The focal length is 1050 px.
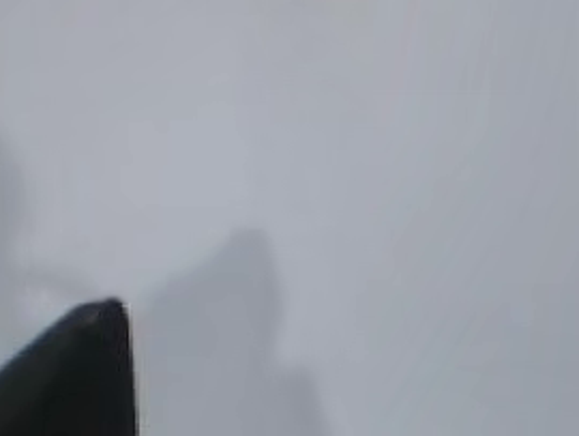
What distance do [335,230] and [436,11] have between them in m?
0.075

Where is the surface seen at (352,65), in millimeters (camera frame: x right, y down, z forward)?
(18, -43, 298)

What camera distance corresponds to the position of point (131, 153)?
286 mm

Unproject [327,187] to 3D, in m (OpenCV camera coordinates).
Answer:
(0.010, -0.008, 0.286)

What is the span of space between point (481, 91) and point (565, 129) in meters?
0.026

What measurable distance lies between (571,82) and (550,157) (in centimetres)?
2.5

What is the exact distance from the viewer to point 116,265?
27.7 centimetres

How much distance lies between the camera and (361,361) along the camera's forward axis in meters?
0.272

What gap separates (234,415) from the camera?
26.7 cm

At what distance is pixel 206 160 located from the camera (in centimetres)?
28.7

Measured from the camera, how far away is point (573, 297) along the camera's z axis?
0.280 metres

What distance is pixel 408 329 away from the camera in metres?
0.275

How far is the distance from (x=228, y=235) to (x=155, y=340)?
32 millimetres

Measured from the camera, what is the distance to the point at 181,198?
283 millimetres

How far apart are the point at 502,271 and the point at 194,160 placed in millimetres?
88

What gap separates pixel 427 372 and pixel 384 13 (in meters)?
0.104

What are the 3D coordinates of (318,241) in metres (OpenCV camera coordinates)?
(0.008, 0.006, 0.281)

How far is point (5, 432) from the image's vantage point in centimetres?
8.9
